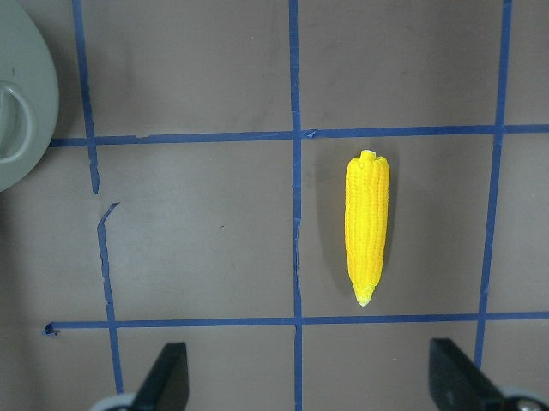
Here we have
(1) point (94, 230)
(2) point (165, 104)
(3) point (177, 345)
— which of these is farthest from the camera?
(1) point (94, 230)

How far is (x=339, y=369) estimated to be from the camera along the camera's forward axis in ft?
1.76

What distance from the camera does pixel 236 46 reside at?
44.8 cm

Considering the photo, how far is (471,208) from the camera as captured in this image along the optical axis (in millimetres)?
486

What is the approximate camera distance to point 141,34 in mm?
446

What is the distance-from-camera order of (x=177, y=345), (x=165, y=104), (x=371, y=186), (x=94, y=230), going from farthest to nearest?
1. (x=94, y=230)
2. (x=165, y=104)
3. (x=371, y=186)
4. (x=177, y=345)

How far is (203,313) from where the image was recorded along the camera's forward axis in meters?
0.52

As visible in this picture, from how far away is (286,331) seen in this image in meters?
0.52

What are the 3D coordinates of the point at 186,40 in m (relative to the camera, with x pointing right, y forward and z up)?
(-0.100, 0.447, 0.187)

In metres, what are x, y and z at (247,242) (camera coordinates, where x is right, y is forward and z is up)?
(-0.035, 0.498, -0.045)

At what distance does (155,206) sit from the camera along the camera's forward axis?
489mm

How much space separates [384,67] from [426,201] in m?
0.17

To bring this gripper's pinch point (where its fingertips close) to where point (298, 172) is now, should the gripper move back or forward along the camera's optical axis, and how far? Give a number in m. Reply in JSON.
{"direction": "forward", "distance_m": 0.318}

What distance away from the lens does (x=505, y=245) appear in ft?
1.63

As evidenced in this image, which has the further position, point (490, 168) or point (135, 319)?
point (135, 319)

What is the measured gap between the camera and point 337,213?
1.604 ft

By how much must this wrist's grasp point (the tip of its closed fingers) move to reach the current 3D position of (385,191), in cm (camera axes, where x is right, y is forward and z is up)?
(11.0, 28.2, 7.5)

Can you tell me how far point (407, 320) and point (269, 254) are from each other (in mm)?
201

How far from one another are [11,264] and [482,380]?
56.0 centimetres

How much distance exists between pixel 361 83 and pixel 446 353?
0.38 metres

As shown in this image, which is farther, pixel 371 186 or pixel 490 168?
pixel 490 168

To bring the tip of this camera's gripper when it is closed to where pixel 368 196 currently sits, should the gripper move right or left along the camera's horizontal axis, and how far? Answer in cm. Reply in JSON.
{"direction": "right", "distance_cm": 8.9}

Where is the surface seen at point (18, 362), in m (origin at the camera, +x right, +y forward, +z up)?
(-0.350, 0.538, -0.212)

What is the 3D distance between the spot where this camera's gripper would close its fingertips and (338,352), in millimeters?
400

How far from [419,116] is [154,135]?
311mm

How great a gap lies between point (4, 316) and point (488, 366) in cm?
64.8

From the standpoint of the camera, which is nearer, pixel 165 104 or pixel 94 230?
pixel 165 104
